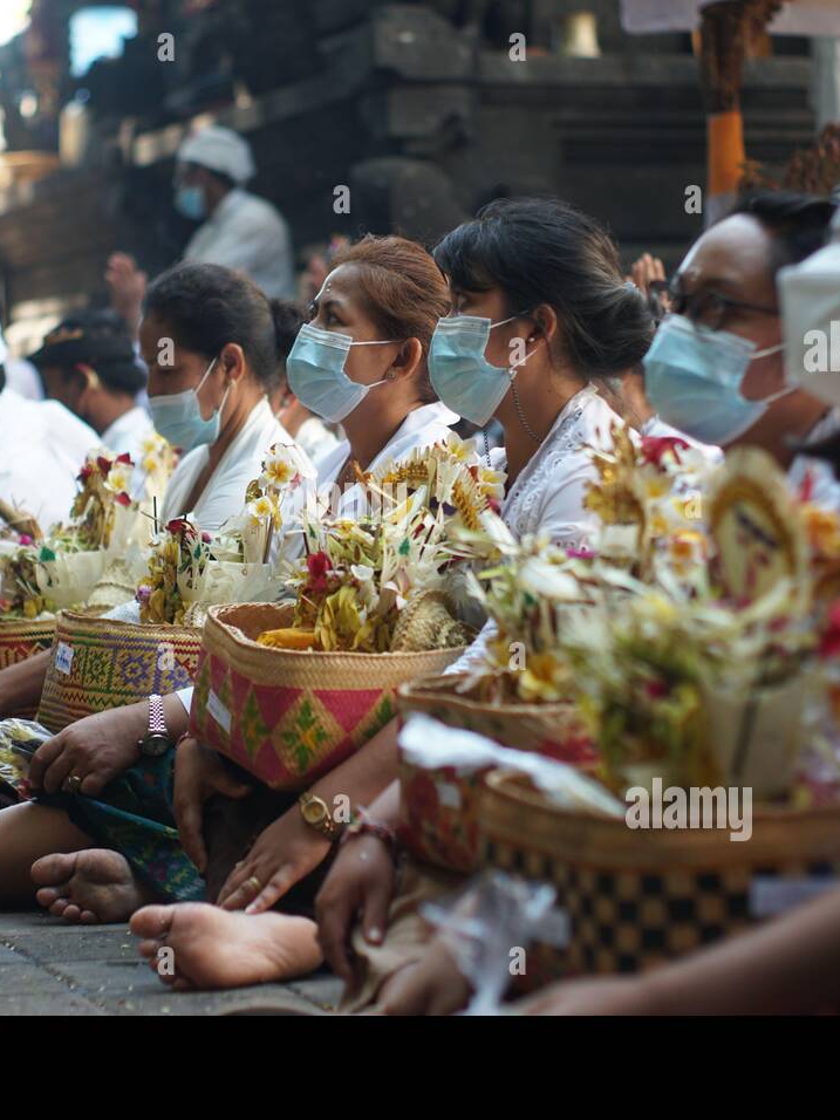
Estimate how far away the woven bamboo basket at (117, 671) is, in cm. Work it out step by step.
Edges: (46, 671), (196, 671)
Real size ≈ 32.9 cm
Size in pixels = 196 − 46 = 150 px
Focal length ≈ 1880 px
Depth = focal length × real size ÷ size in pixels = 1880 × 32.9 ÷ 150 = 412.3 cm
